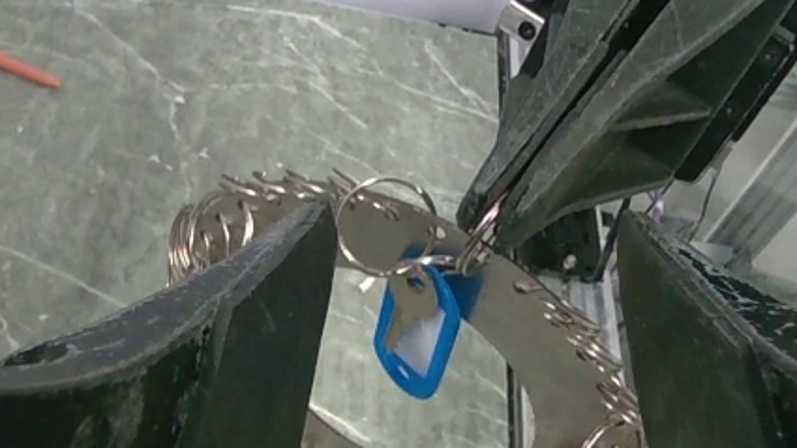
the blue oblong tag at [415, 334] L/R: Left.
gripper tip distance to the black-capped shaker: No black-capped shaker in view.
